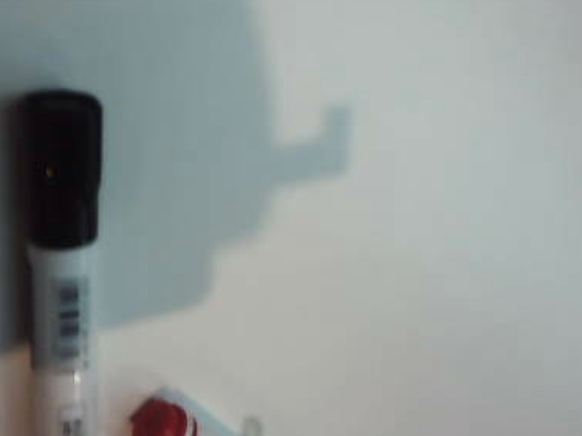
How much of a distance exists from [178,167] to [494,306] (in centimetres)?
12.4

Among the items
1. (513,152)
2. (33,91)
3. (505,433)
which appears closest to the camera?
(33,91)

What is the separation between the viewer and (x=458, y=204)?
21.1 centimetres

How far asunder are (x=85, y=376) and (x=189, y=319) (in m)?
0.033

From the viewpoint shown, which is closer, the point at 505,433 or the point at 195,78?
the point at 195,78

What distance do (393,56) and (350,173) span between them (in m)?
0.032

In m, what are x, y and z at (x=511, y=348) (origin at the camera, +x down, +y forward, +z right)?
(0.044, 0.250, 0.075)

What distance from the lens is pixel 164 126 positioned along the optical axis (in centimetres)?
15.8

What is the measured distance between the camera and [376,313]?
213 millimetres

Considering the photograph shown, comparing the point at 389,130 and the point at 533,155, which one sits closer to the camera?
the point at 389,130

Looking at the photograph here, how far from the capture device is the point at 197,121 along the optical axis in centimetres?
16.2

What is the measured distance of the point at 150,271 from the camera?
0.562ft

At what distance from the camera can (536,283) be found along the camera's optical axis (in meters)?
0.242

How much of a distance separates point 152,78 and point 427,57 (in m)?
0.075

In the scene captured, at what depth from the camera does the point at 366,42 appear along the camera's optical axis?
6.89 inches

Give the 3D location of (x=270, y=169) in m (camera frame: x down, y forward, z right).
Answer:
(-0.012, 0.176, -0.005)

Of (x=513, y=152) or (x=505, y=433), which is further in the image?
(x=505, y=433)

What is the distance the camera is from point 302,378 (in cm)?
20.9

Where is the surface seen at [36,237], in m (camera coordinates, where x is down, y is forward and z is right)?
(0.004, 0.142, -0.053)

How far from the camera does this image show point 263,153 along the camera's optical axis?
0.174 metres

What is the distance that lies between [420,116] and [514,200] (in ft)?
0.163

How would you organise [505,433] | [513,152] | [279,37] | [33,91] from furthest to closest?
[505,433], [513,152], [279,37], [33,91]

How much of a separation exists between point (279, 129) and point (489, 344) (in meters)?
0.117
